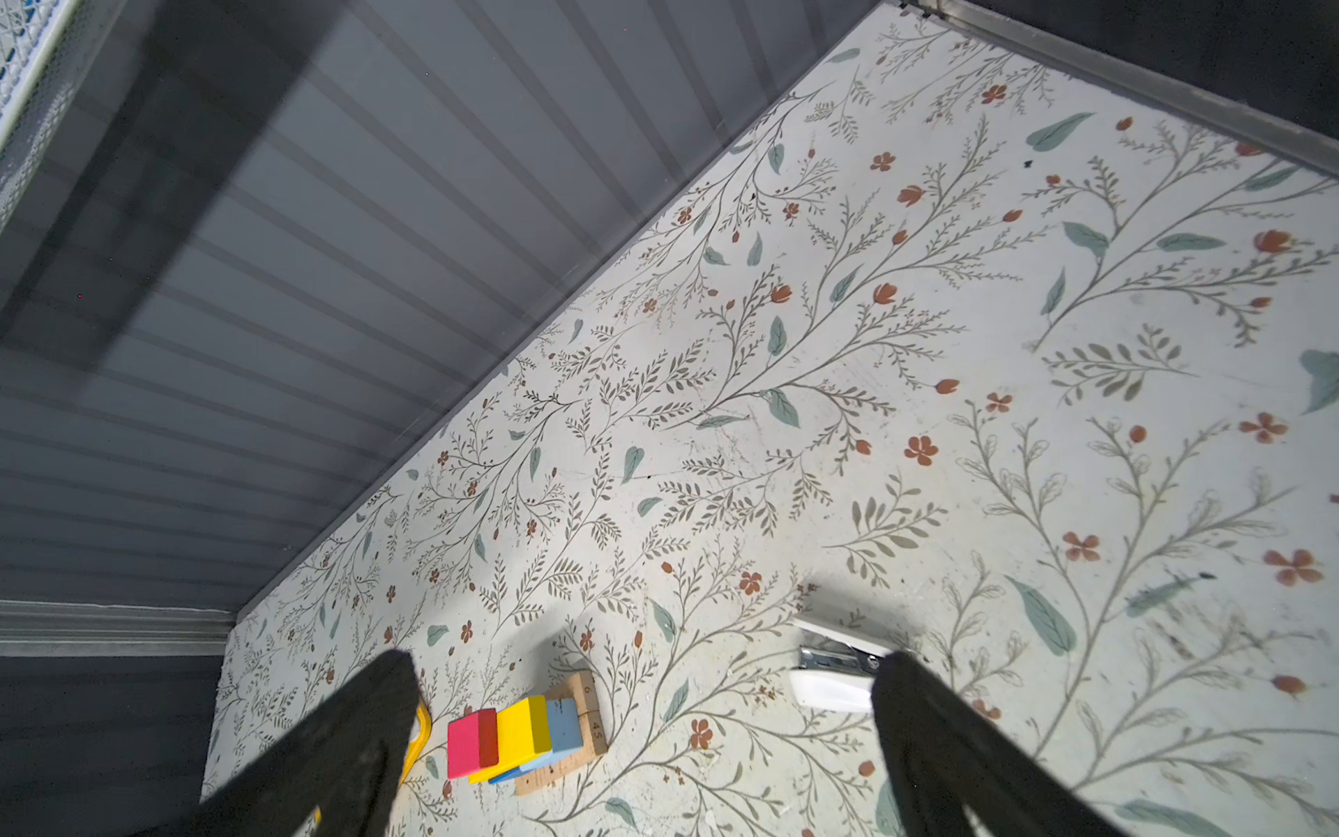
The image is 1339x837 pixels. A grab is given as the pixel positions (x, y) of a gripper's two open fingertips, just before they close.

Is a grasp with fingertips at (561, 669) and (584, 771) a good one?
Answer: Yes

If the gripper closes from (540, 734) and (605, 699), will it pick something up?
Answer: No

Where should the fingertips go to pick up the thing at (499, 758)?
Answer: [[510, 686], [519, 800]]

